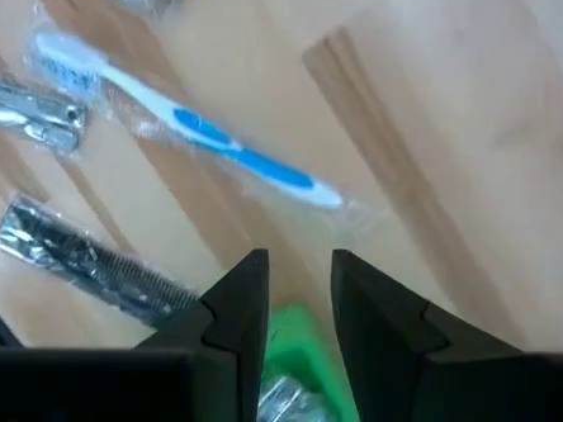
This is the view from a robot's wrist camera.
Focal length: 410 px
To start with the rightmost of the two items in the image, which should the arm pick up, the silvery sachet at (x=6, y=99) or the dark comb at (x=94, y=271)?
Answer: The dark comb.
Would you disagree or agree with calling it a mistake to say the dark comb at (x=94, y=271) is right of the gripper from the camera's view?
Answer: Agree.
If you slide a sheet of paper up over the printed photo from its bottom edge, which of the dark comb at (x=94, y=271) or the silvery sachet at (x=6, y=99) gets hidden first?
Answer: The dark comb.
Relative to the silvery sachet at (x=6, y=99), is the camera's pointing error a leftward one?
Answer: No.
